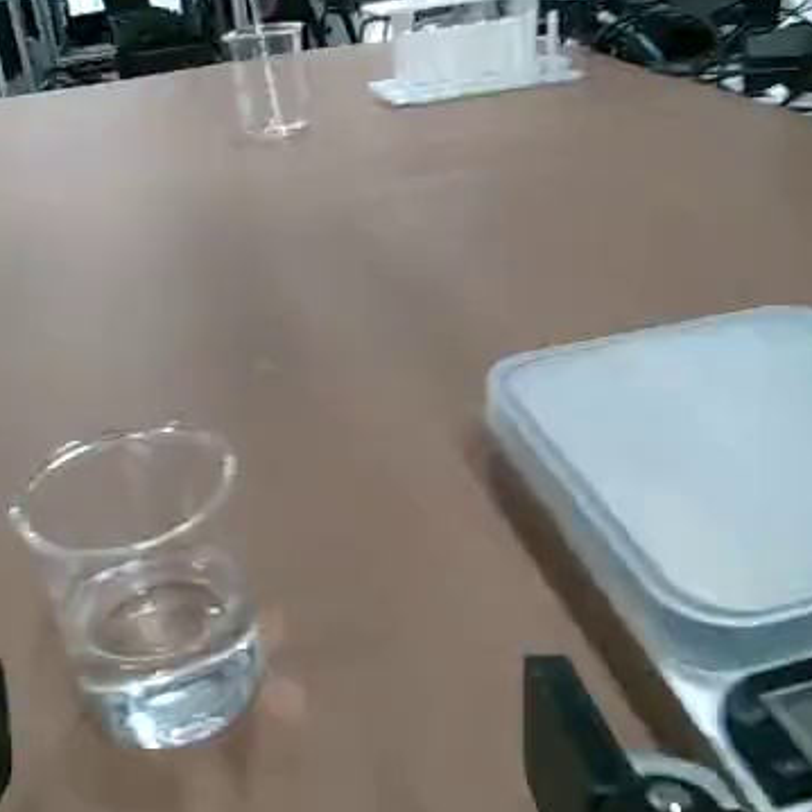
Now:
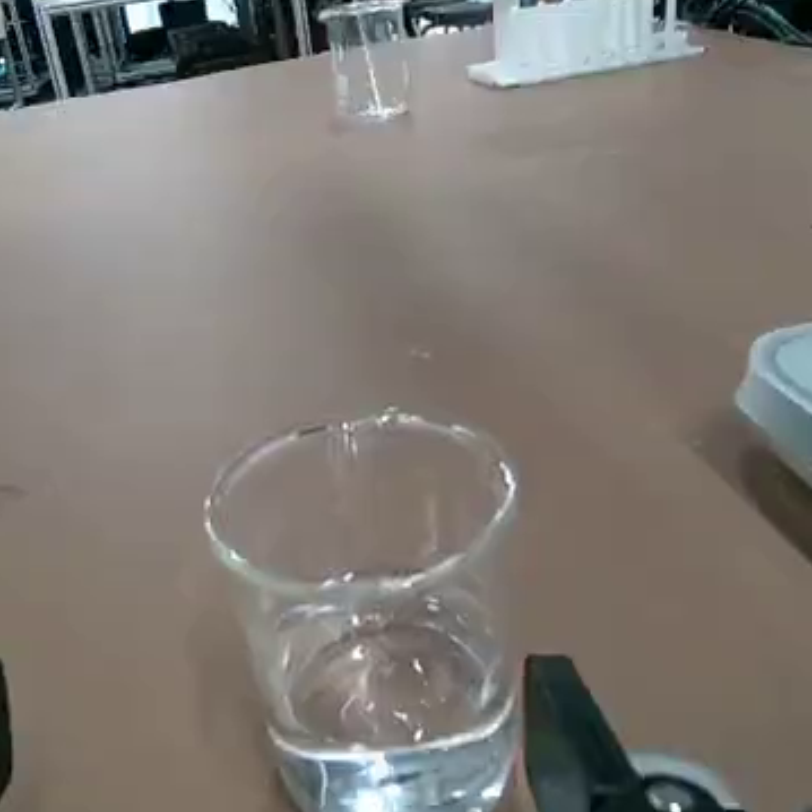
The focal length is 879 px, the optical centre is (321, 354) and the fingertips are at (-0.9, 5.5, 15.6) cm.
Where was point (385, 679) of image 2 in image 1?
[163, 625]
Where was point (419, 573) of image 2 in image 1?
[157, 539]
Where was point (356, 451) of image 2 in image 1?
[145, 454]
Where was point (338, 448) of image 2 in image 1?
[129, 453]
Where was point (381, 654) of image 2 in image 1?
[167, 605]
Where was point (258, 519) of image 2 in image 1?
[63, 508]
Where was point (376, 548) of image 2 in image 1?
[151, 525]
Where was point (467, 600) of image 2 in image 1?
[223, 562]
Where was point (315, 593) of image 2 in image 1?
[108, 561]
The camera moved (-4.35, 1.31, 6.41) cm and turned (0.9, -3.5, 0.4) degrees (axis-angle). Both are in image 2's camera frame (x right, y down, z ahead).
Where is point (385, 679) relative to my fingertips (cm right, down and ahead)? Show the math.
Match in image 1: (163, 625)
Lens distortion: small
With the camera's turn undone = (163, 625) rotated by (-0.9, 3.5, -0.4) degrees = (219, 639)
Disparity in x = 219 - 385 = -166 px
Pixels from centre = 219 - 321 = -102 px
Depth = (focal length × move right - pixels from centre × move ahead) / disparity = (879 × (-4.35) - (-102) × 6.41) / (-166) = (-3823.65 - (-653.82)) / (-166) = -3169.83 / (-166) = 19.1 cm
Right of the camera = (x - centre x) × depth / focal length = (385 - 321) × 19.1 / 879 = 1.4 cm
Down from the camera = (y - centre y) × depth / focal length = (679 - 354) × 19.1 / 879 = 7.1 cm
Offset = (right, down, depth) - fingertips = (1.4, 7.1, 19.1) - (-0.9, 5.5, 15.6) = (2.3, 1.6, 3.5) cm
Would the fingertips close on that exact spot? no
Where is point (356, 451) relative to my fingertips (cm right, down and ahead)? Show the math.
Match in image 1: (145, 454)
Lens distortion: small
With the camera's turn undone = (145, 454) rotated by (-0.9, 3.5, -0.4) degrees = (201, 468)
Disparity in x = 201 - 356 = -155 px
Pixels from centre = 201 - 321 = -120 px
Depth = (focal length × move right - pixels from centre × move ahead) / disparity = (879 × (-4.35) - (-120) × 6.41) / (-155) = (-3823.65 - (-769.2)) / (-155) = -3054.45 / (-155) = 19.7 cm
Right of the camera = (x - centre x) × depth / focal length = (356 - 321) × 19.7 / 879 = 0.8 cm
Down from the camera = (y - centre y) × depth / focal length = (451 - 354) × 19.7 / 879 = 2.2 cm
Offset = (right, down, depth) - fingertips = (0.8, 2.2, 19.7) - (-0.9, 5.5, 15.6) = (1.7, -3.3, 4.1) cm
Would the fingertips close on that exact spot? no
